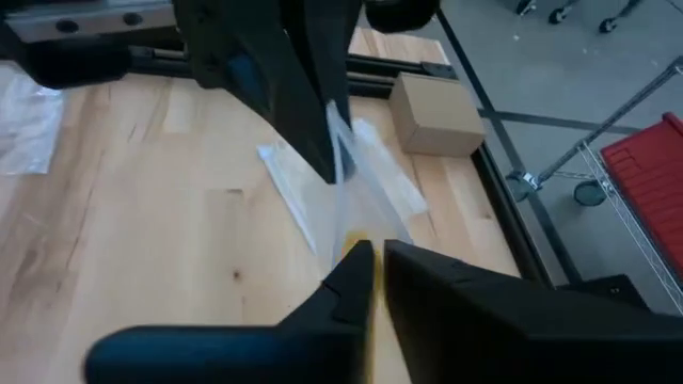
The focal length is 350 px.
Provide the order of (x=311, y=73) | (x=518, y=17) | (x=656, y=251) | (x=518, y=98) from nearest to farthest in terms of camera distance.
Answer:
(x=311, y=73), (x=656, y=251), (x=518, y=98), (x=518, y=17)

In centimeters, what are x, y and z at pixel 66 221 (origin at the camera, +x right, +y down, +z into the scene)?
(-25.2, 2.4, 31.0)

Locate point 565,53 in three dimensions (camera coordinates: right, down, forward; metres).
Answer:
(1.618, -1.032, 2.510)

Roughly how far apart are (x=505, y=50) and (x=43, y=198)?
258.8 cm

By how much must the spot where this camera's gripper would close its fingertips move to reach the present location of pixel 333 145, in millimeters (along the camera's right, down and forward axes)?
(-14, -35, 9)

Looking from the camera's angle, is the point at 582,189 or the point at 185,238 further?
the point at 582,189

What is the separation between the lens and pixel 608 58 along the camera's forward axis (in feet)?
8.72

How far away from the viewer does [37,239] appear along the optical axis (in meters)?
0.30

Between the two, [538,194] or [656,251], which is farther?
[538,194]

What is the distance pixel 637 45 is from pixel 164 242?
3.94 meters

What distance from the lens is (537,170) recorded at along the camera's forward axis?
1.66 metres

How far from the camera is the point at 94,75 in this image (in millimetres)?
142

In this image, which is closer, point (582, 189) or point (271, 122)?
point (271, 122)

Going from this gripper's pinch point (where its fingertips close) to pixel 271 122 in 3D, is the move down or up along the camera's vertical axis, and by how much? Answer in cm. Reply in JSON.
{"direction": "up", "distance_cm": 4.7}

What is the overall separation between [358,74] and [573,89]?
2.33 m

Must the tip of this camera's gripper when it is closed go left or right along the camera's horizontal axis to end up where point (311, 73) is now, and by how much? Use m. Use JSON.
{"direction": "left", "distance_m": 0.022}

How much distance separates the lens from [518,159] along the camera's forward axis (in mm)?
1671

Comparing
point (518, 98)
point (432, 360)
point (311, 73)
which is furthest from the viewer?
point (518, 98)

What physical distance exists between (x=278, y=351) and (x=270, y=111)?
109mm

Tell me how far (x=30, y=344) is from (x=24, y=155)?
0.19 m

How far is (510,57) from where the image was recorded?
2271 millimetres

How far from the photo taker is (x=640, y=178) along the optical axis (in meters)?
1.06

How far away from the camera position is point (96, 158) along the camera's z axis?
1.150 feet

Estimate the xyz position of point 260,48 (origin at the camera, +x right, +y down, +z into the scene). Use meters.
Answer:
(-0.028, -0.049, 0.115)

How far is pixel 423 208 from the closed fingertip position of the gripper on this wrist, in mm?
325

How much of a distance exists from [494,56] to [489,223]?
216.7 cm

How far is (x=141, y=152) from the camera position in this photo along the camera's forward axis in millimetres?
368
